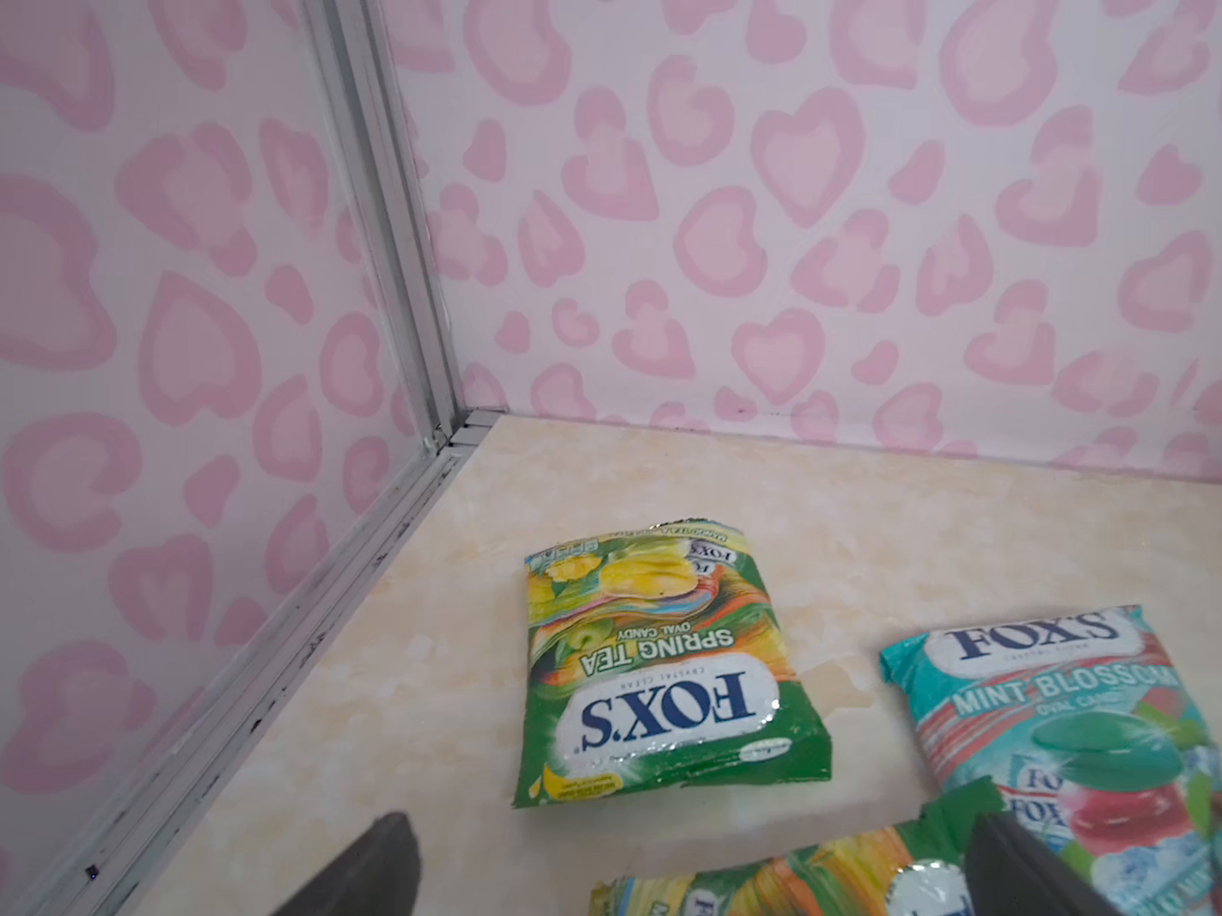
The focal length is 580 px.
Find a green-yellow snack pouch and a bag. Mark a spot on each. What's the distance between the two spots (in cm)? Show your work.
Green-yellow snack pouch: at (668, 696), depth ≈ 25.7 cm
Bag: at (1051, 706), depth ≈ 24.9 cm
Difference across the image ≈ 16.6 cm
Depth difference = 25.7 − 24.9 = 0.8 cm
Distance = √(difference across the image² + depth difference²) = √(16.6² + 0.8²) = 16.6 cm
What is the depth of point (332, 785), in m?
0.252
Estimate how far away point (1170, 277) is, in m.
0.400
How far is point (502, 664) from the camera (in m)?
0.306
